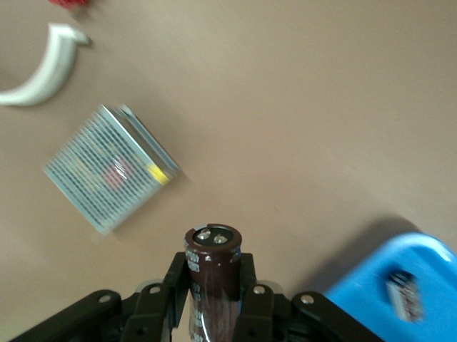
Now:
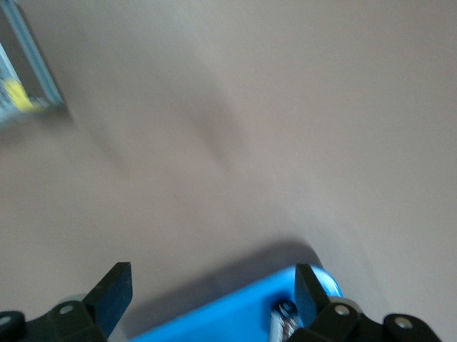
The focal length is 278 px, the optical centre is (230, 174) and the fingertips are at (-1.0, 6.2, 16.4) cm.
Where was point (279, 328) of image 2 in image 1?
[399, 295]
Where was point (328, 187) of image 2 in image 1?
[402, 163]
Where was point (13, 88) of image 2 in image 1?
[151, 168]
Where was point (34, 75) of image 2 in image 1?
[158, 155]
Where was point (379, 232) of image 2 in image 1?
out of view
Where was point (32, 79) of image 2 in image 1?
[158, 159]
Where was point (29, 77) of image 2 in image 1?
[156, 158]
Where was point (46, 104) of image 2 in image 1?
[171, 172]
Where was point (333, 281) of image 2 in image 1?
[436, 241]
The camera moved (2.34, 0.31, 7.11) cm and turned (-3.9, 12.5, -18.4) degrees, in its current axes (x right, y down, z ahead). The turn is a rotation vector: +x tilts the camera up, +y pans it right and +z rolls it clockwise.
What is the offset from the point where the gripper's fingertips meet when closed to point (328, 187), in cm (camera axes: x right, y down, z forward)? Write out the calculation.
Match in image 1: (402, 163)
Lens distortion: small
Corrected for the turn = (402, 163) rotated by (3.9, -12.5, 18.4) degrees = (326, 187)
Disparity in x = 326 - 328 = -2 px, too small to triangulate
Depth by eye ~ 26.5 cm
Right of the camera = (x - centre x) * depth / focal length = (328 - 230) * 26.5 / 278 = 9.3 cm
Down from the camera = (y - centre y) * depth / focal length = (187 - 174) * 26.5 / 278 = 1.2 cm
From the fingertips = (right, down, depth) - fingertips = (9.3, 1.2, 26.5) - (-1.0, 6.2, 16.4) = (10.3, -5.0, 10.1) cm
Would the fingertips close on that exact spot? no
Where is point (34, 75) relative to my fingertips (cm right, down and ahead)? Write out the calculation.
Match in image 1: (158, 155)
Lens distortion: small
Corrected for the turn = (158, 155) rotated by (3.9, -12.5, 18.4) degrees = (102, 100)
Disparity in x = 102 - 34 = 68 px
Pixels from centre = 102 - 230 = -128 px
Depth = (focal length * move right - pixels from centre * move ahead) / disparity = (278 * 2.34 - (-128) * 7.11) / 68 = (650.52 - (-910.08)) / 68 = 1560.6 / 68 = 22.9 cm
Right of the camera ~ -16.4 cm
Down from the camera ~ -8.3 cm
From the fingertips = (right, down, depth) - fingertips = (-16.4, -8.3, 22.9) - (-1.0, 6.2, 16.4) = (-15.4, -14.5, 6.5) cm
Would the fingertips close on that exact spot? no
